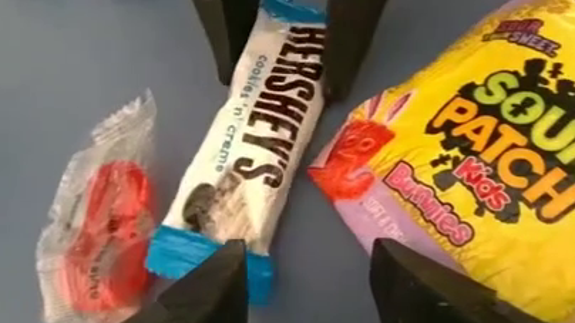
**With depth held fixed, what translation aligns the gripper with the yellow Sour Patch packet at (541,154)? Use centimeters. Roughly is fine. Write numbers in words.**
right by four centimetres, then up by three centimetres

